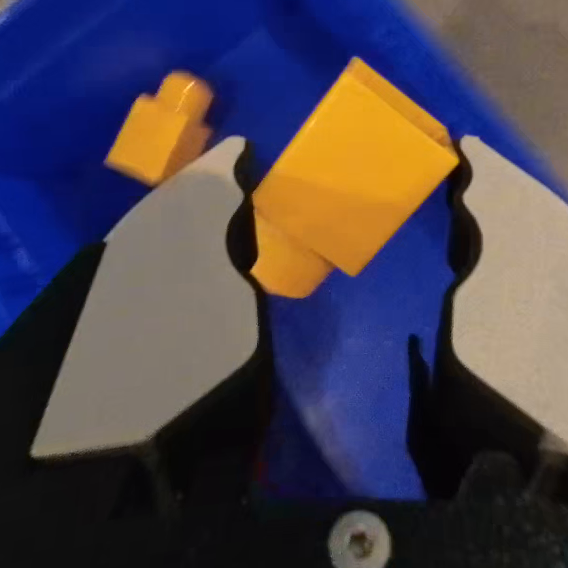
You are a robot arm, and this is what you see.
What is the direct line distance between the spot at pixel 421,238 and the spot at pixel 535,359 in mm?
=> 199
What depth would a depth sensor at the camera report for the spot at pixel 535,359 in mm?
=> 72
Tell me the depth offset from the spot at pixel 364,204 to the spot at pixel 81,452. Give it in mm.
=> -45
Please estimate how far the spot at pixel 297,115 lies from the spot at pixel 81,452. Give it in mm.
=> 241
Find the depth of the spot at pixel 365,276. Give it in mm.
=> 274
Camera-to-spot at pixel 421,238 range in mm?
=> 264
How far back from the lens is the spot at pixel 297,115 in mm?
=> 280
